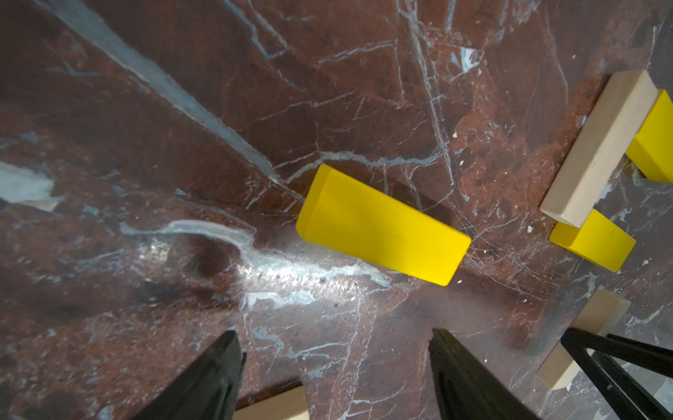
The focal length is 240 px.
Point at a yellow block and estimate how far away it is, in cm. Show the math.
Location: (351, 219)
Edges: (367, 260), (397, 200)
Apparent size = sqrt((397 - 367)^2 + (260 - 200)^2) = 67 px
Real size: about 2.9 cm
Depth = focal length * real size / apparent size = 240 * 2.9 / 67 = 10.4 cm
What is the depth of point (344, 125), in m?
0.102
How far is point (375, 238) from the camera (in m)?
0.105
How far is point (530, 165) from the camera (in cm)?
14.9
